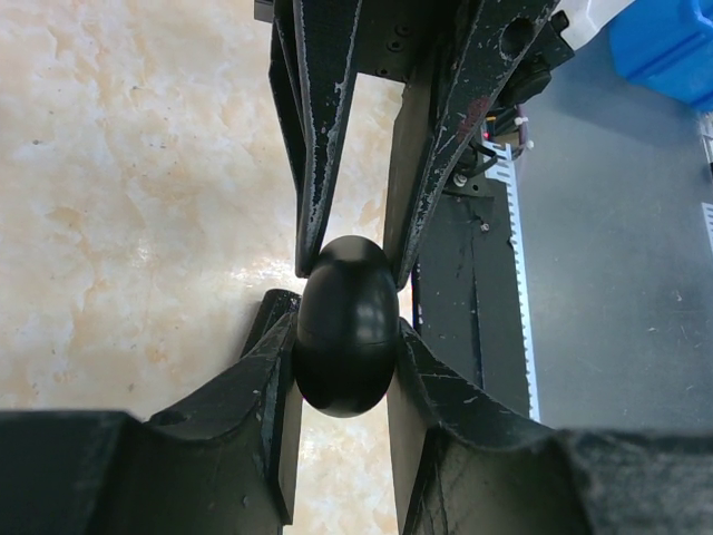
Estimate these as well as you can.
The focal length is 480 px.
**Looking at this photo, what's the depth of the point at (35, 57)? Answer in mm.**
Maybe 341 mm.

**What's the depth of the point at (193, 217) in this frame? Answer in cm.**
It's about 36.3 cm away.

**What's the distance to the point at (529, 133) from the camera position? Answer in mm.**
The point at (529, 133) sits about 557 mm away.

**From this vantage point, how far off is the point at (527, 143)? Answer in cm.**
Around 54.3 cm.

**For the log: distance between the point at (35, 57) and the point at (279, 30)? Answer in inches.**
I'd say 11.7 in.

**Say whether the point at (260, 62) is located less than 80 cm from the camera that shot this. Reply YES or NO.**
YES.

